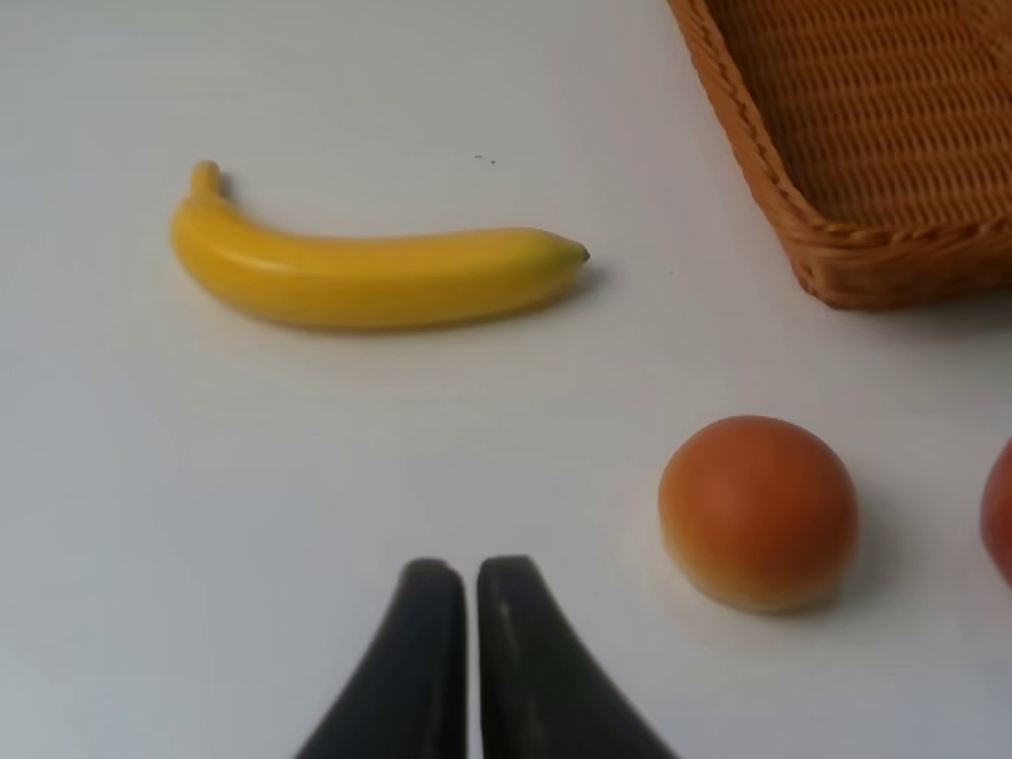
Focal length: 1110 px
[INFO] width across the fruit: 6.5 cm
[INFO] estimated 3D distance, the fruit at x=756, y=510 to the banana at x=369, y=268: 18.0 cm
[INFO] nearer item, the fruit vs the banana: the fruit
